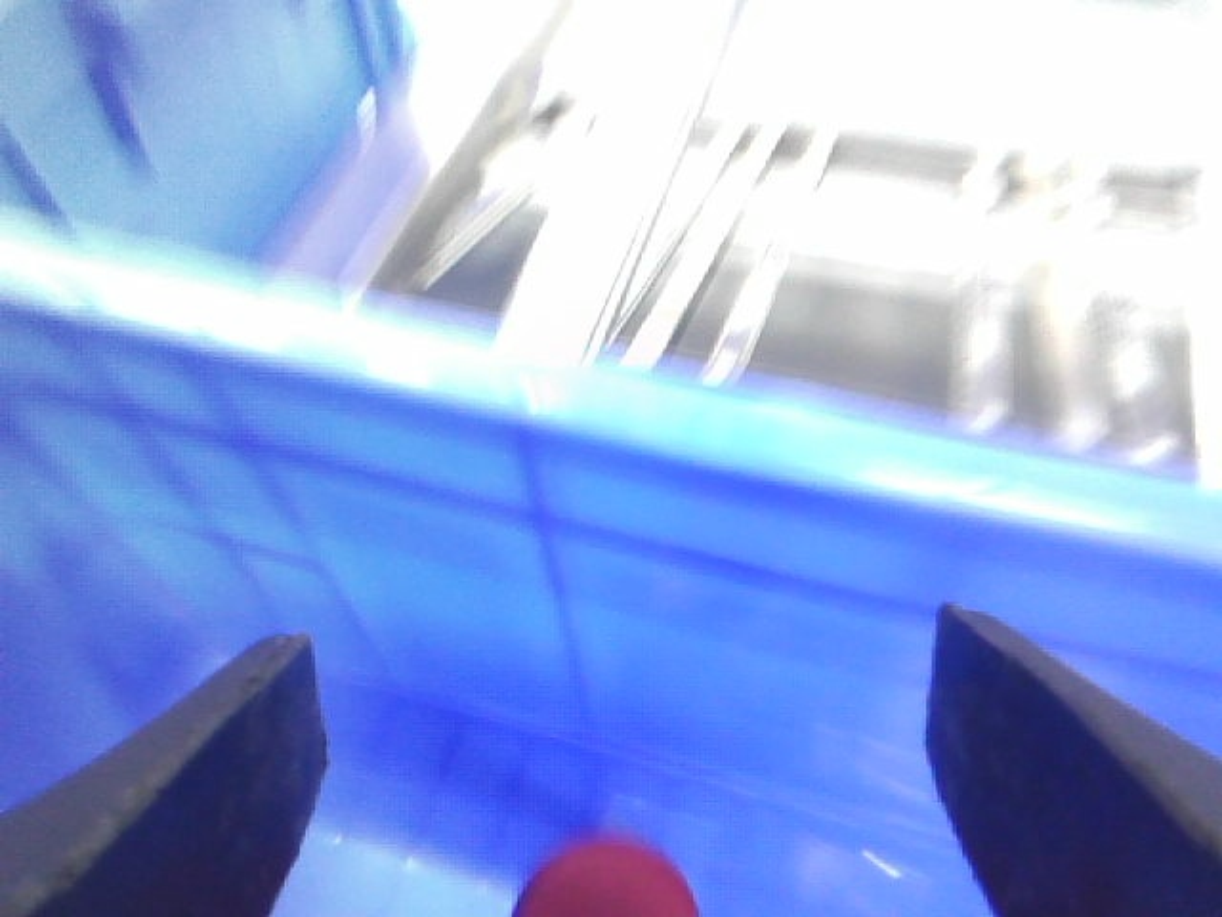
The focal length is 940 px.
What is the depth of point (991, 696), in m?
0.100
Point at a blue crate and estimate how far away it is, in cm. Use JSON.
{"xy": [600, 597], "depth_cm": 21.1}
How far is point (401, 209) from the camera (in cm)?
43.6
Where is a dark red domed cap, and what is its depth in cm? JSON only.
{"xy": [608, 877], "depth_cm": 19.7}
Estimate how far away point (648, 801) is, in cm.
28.2
